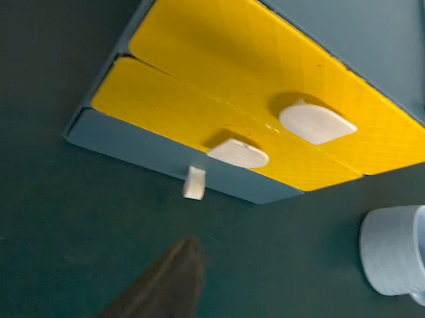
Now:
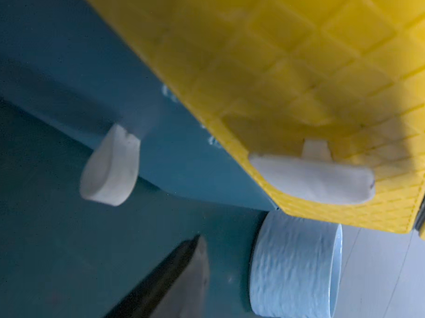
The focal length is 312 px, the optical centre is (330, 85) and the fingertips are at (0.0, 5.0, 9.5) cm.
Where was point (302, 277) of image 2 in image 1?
[396, 253]
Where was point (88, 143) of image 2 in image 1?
[184, 178]
